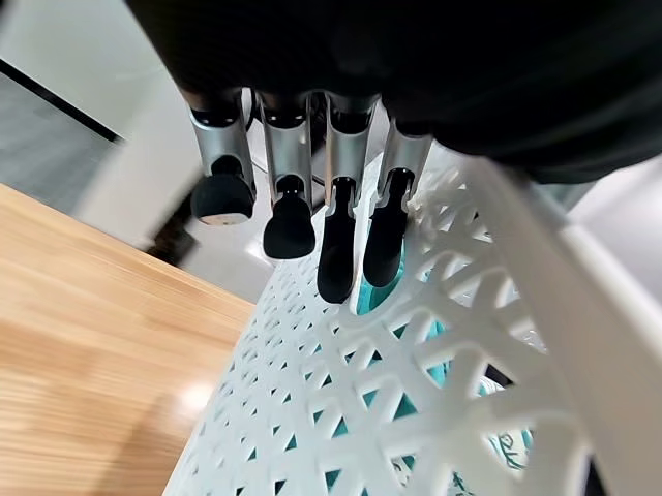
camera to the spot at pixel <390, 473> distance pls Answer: Approx. 2.6 inches.
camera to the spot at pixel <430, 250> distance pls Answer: Approx. 3.1 inches.
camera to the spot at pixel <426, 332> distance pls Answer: Approx. 2.9 inches.
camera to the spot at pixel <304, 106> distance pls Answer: Approx. 4.3 inches.
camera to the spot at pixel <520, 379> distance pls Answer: Approx. 2.0 inches.
